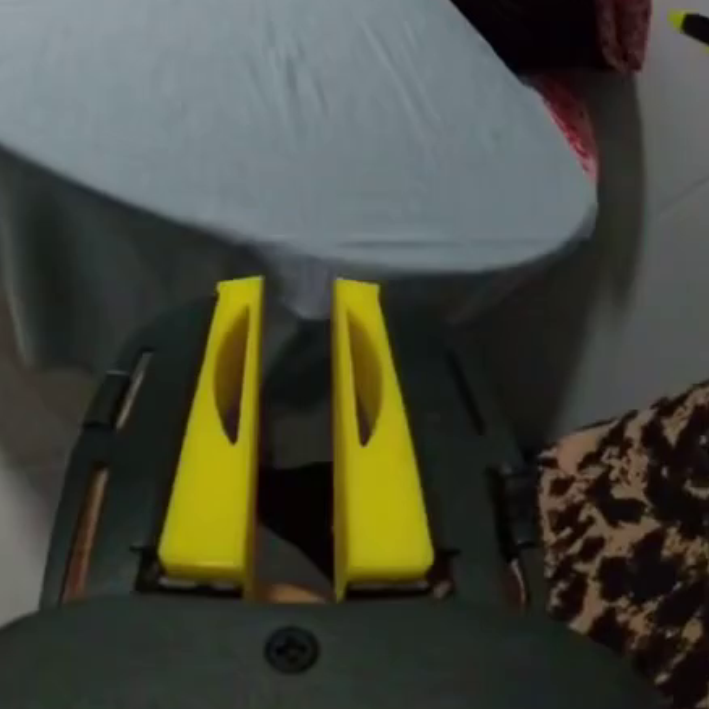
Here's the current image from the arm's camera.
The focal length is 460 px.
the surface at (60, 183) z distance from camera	0.258 meters
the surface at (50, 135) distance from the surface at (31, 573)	1.044 meters
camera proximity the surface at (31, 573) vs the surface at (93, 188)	the surface at (93, 188)
